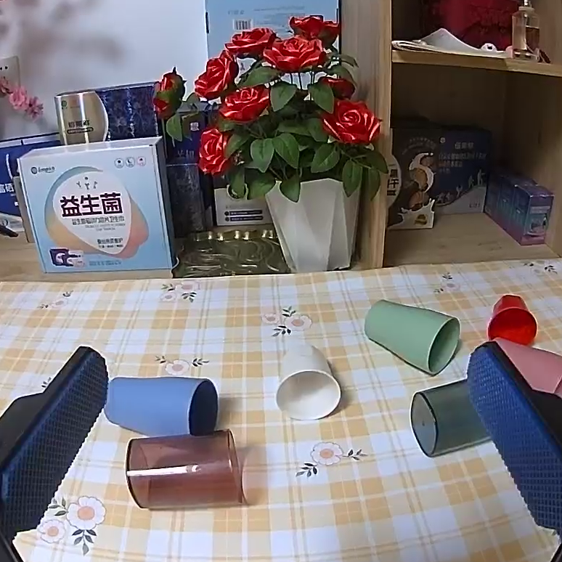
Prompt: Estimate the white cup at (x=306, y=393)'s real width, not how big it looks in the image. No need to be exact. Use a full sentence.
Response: To grasp the white cup at (x=306, y=393), the gripper must open about 6 cm.

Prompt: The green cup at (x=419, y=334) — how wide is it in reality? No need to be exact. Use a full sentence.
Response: For the green cup at (x=419, y=334), the width is 6 cm.

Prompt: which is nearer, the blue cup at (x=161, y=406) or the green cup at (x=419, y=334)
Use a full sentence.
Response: When the blue cup at (x=161, y=406) and the green cup at (x=419, y=334) are compared by distance to the camera, the closer is the blue cup.

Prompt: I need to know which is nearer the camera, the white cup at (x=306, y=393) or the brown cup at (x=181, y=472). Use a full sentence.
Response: Out of the white cup at (x=306, y=393) and the brown cup at (x=181, y=472), closest to the camera is the brown cup.

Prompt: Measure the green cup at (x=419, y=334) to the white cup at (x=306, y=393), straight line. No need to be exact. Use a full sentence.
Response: The white cup at (x=306, y=393) lies at a distance from the green cup at (x=419, y=334) of about 14 cm.

